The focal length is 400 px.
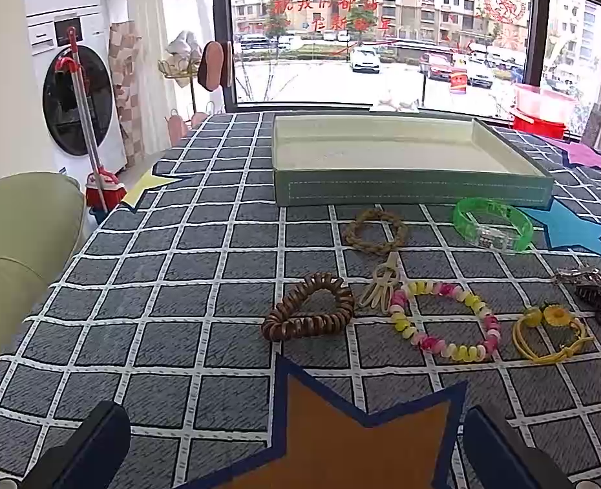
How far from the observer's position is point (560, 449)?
15.1 centimetres

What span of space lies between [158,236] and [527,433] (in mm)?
301

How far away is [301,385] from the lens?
0.641 ft

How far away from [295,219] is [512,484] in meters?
0.284

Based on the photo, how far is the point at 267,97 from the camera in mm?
2197

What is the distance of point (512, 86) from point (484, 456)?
2.423m

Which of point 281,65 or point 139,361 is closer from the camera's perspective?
point 139,361

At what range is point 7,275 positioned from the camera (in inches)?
16.93

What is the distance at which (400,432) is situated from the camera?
170 millimetres

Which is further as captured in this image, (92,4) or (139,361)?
(92,4)

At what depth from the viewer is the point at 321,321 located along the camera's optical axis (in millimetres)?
222

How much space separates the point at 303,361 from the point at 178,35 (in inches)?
76.41

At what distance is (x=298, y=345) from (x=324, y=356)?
0.017 metres

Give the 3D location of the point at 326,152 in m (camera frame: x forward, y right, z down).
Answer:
(0.465, 0.031, -0.109)

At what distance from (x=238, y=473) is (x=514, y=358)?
16.7 cm

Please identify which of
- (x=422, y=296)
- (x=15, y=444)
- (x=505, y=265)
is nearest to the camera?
(x=15, y=444)

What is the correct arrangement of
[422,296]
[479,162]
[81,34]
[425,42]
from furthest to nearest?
[425,42] → [81,34] → [479,162] → [422,296]

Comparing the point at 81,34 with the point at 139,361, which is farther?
the point at 81,34

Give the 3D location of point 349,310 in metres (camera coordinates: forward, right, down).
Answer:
(0.232, 0.029, 0.038)

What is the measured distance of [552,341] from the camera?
21.3cm

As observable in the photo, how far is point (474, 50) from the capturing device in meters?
1.892

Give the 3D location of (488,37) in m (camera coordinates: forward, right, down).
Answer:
(1.836, 1.035, -1.183)

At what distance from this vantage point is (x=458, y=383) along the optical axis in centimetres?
19.2
